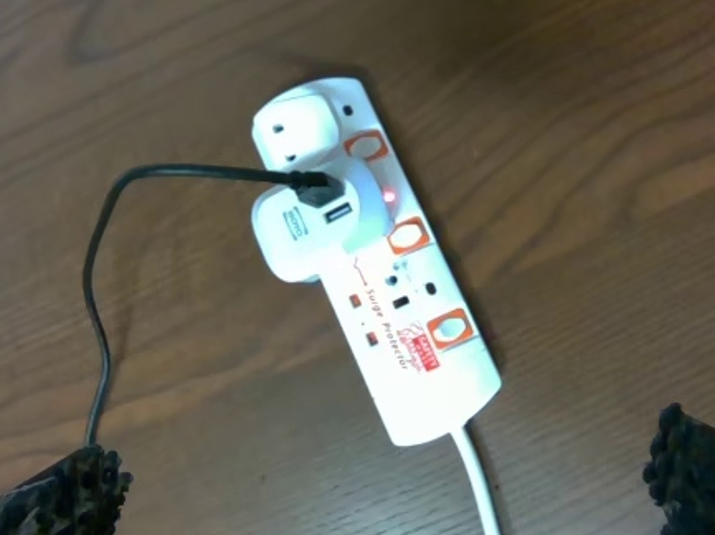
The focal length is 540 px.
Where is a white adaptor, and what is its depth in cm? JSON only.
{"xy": [359, 245], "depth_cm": 26.2}
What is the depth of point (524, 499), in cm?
28.8
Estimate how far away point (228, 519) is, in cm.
32.4
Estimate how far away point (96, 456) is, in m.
0.09
